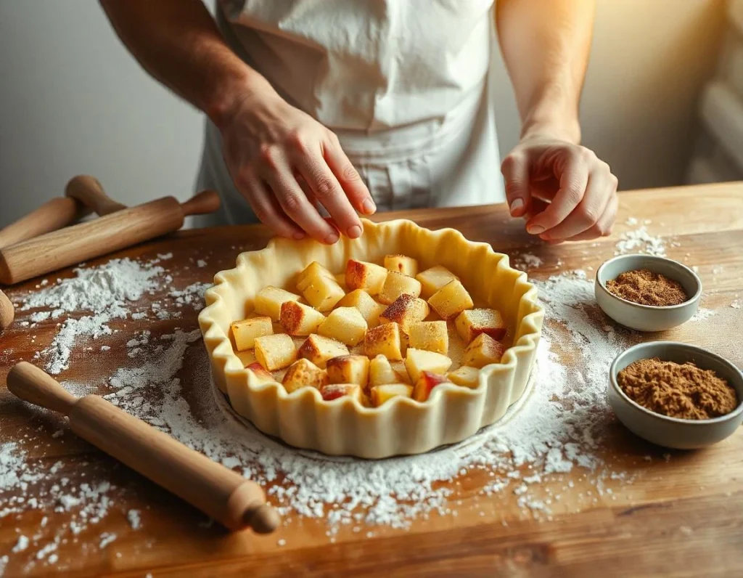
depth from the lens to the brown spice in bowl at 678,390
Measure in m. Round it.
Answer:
The z-distance from the camera to the brown spice in bowl at 678,390 is 0.79 metres.
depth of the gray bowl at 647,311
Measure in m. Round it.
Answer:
The z-distance from the camera to the gray bowl at 647,311 is 0.89 metres.
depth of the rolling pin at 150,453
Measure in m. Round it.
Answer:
The z-distance from the camera to the rolling pin at 150,453 is 0.76 metres.
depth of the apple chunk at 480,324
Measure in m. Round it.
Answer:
The z-distance from the camera to the apple chunk at 480,324 is 0.87 metres.
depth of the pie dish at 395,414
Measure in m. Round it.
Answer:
The z-distance from the camera to the pie dish at 395,414 is 0.78 metres.
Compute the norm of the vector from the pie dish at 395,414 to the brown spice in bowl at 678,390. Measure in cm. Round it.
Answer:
Straight-line distance, the pie dish at 395,414 to the brown spice in bowl at 678,390: 20 centimetres.
